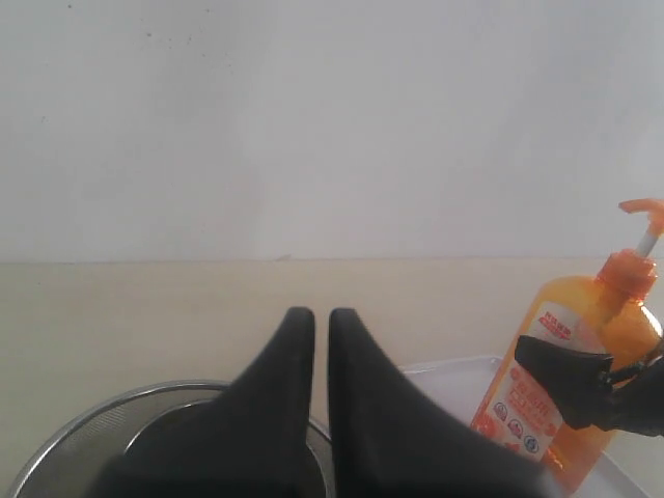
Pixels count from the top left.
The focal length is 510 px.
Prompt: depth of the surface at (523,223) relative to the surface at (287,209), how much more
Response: Just about 0.211 m.

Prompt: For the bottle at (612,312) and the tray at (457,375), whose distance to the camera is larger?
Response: The tray is the more distant one.

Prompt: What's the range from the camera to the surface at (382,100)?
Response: I'd say 0.667 m.

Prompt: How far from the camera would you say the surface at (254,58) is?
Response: I'd estimate 0.577 m.

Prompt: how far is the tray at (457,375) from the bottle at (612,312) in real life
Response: I get 0.247 m.

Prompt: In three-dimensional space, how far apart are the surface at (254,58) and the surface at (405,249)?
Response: My estimate is 0.395 m.

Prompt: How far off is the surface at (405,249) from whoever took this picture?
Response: It's roughly 0.826 m from the lens.

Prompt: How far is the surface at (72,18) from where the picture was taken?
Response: About 0.496 m.

